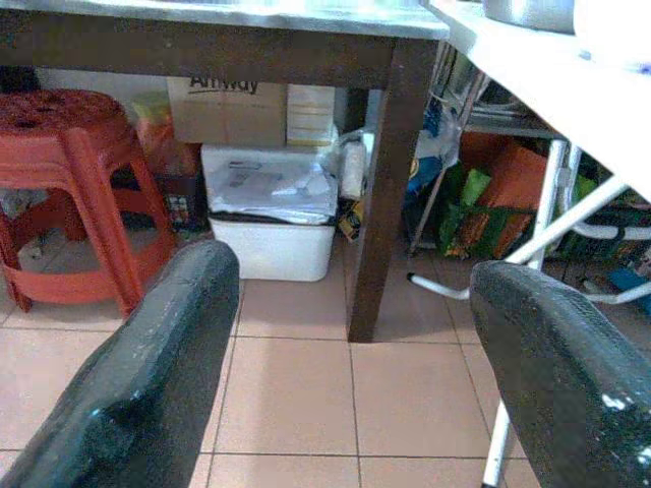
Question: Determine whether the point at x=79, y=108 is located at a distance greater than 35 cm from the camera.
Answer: Yes.

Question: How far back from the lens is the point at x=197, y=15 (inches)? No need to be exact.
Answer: 21 in.

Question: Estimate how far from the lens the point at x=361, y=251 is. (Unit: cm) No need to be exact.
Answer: 84 cm.

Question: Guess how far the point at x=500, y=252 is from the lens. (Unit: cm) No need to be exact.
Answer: 119 cm.

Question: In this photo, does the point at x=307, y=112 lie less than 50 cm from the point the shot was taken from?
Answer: No.

